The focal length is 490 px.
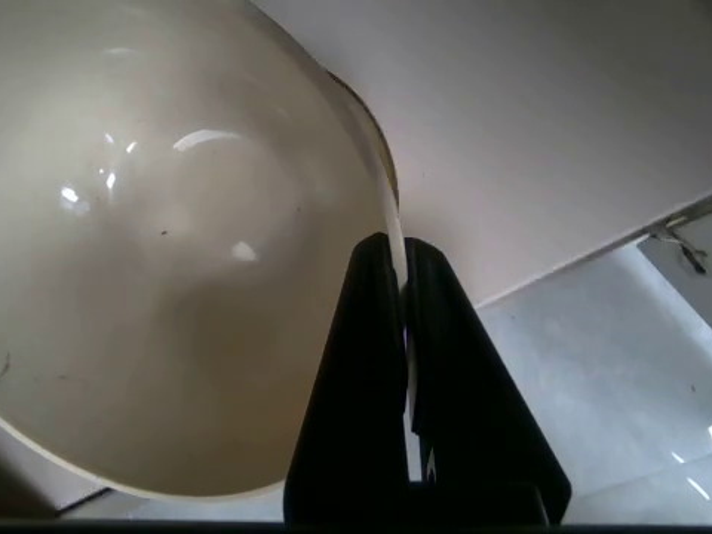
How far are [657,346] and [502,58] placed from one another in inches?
18.69

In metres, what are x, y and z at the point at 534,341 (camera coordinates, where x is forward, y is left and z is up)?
(0.601, -0.222, -0.093)

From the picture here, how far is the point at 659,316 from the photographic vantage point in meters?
0.55

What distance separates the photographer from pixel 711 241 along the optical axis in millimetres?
317

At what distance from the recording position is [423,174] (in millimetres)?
230

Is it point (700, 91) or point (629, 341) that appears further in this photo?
point (629, 341)

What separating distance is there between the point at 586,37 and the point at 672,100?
45mm

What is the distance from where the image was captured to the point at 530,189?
0.22 meters

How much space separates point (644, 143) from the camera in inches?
8.20

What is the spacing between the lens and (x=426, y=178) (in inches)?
9.04

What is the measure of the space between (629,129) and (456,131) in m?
0.07

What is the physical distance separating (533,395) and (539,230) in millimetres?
440

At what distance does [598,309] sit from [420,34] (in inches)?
18.37

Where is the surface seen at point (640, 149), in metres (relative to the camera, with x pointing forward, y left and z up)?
(0.209, -0.123, 0.051)

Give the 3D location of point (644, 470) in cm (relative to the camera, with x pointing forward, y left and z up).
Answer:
(54.9, -33.0, -23.3)

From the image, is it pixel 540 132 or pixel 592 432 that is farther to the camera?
pixel 592 432

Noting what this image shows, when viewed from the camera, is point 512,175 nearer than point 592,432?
Yes

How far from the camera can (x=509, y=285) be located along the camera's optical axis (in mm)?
221

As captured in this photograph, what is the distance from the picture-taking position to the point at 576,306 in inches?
23.14

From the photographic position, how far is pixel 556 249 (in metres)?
0.22

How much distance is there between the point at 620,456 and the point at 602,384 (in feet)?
0.27
